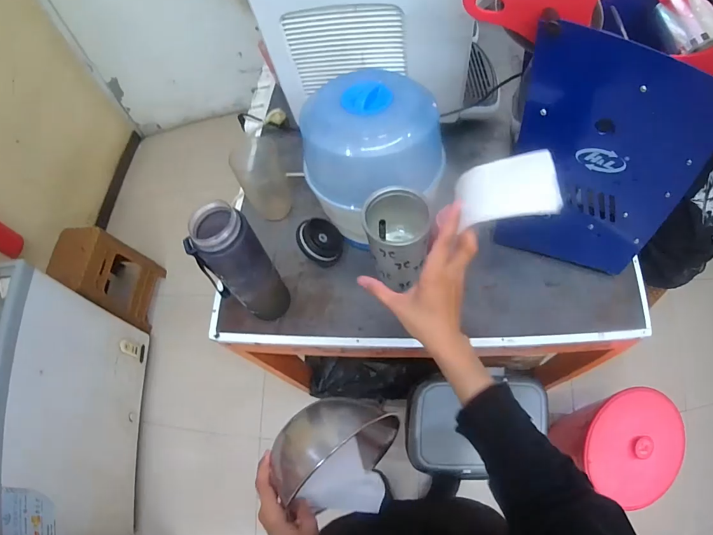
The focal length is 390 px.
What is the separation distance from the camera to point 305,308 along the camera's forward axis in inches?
26.06

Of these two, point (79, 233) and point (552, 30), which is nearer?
point (552, 30)

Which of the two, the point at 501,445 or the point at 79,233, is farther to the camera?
the point at 79,233

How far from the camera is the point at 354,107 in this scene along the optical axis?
19.99 inches

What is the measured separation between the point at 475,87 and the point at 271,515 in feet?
2.817

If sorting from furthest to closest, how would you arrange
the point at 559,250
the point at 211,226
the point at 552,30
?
the point at 559,250
the point at 211,226
the point at 552,30

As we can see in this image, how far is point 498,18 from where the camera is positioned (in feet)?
1.094

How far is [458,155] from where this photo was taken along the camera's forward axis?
0.773 meters

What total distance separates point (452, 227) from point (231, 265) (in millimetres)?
280

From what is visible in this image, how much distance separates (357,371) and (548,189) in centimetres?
95.9

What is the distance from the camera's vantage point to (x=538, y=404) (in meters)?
0.863

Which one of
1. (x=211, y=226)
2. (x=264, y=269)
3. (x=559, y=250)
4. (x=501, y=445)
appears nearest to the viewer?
(x=501, y=445)

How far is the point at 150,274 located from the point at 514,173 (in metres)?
1.654

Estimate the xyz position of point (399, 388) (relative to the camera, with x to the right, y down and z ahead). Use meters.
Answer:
(0.137, 0.378, 1.189)

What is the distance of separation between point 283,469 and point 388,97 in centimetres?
49.3

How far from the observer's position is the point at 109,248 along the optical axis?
131.2 centimetres

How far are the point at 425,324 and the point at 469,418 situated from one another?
12.1cm

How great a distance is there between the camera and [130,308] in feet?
4.811

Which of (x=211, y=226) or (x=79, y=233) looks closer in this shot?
(x=211, y=226)

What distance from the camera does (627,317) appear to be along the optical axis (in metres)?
0.569

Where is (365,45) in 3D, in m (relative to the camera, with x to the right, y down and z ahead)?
(0.020, -0.388, 0.612)

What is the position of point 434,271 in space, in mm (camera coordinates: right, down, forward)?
(87, 4, 436)

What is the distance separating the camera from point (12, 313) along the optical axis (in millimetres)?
781
